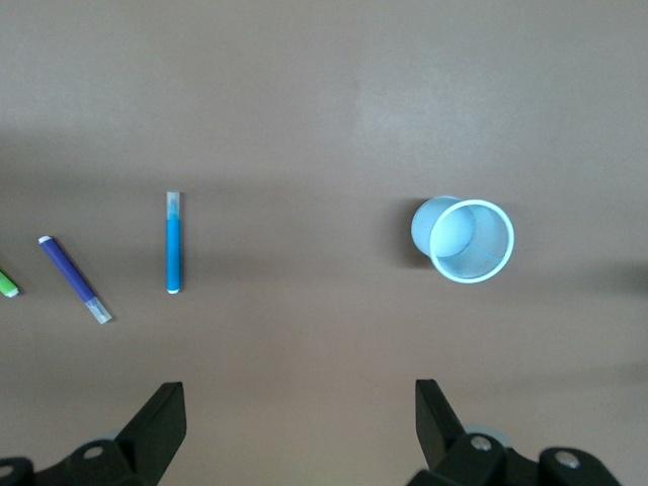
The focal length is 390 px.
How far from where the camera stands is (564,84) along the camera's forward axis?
18.26 inches

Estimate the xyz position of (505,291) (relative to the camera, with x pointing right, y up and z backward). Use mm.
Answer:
(241, -62, -524)

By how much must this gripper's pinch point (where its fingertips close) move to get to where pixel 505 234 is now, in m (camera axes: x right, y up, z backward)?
(0.202, 0.071, -0.252)

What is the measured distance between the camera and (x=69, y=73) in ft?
1.482

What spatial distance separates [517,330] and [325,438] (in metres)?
0.315

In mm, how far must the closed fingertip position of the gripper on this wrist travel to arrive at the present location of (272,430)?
461

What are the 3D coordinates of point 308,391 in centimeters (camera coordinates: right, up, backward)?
(-2.6, -20.8, -55.4)

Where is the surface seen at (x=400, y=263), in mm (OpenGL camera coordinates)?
(97, -25, -512)

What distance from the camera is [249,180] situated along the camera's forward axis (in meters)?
0.484

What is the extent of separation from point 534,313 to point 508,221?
0.196 metres

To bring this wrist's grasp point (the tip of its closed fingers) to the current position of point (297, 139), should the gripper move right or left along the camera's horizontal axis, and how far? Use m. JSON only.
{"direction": "left", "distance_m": 0.025}

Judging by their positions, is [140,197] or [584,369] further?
[584,369]

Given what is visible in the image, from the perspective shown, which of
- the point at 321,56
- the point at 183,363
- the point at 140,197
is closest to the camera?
the point at 321,56

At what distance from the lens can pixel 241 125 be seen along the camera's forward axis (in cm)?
46.9

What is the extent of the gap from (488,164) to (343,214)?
190 millimetres

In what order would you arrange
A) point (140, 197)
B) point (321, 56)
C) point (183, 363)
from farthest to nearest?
point (183, 363) → point (140, 197) → point (321, 56)

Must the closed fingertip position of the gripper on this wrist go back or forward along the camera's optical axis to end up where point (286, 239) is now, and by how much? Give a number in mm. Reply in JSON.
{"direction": "forward", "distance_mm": 338}

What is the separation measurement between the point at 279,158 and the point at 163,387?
0.363 metres

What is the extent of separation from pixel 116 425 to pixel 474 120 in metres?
0.640

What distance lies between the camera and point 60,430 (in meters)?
0.562

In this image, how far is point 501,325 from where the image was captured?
1.756 ft

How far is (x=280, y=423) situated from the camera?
1.855 ft

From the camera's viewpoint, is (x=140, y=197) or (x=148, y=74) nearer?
(x=148, y=74)

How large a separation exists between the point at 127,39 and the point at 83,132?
4.73 inches

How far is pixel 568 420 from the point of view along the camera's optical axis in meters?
0.572

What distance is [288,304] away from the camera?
523 mm

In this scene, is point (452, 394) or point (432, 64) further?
point (452, 394)
